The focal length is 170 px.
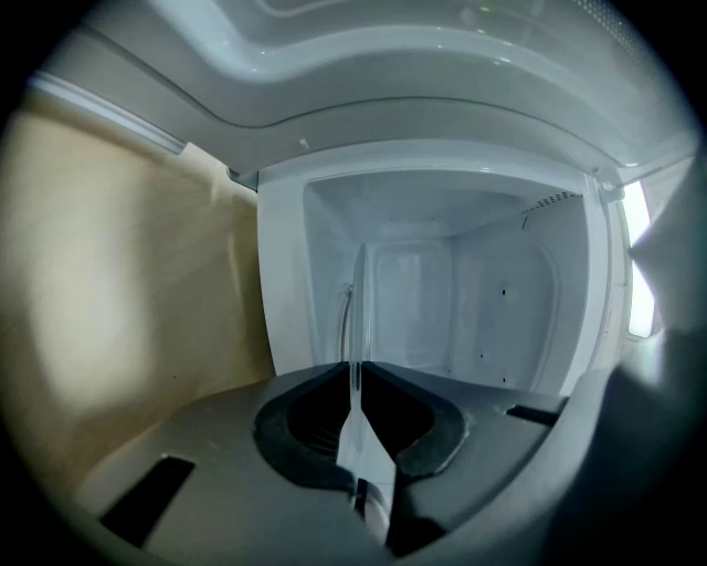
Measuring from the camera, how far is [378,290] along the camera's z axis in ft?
1.07
